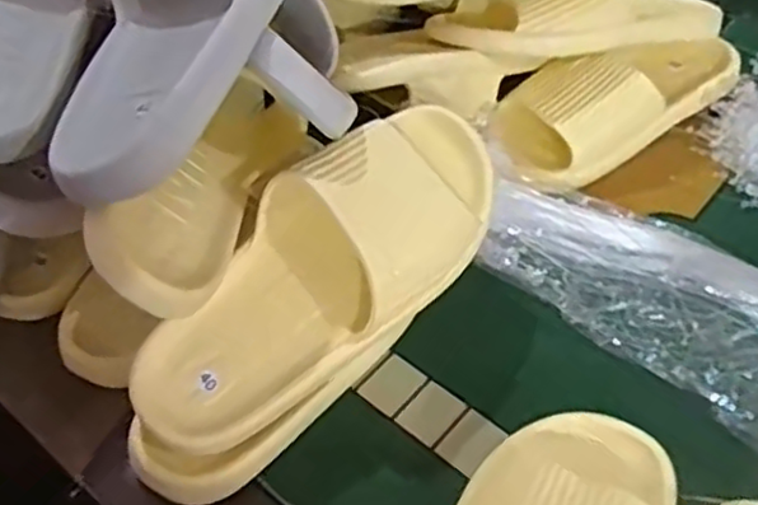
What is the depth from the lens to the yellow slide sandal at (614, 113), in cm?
62.3
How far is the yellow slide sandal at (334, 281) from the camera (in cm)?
47.0
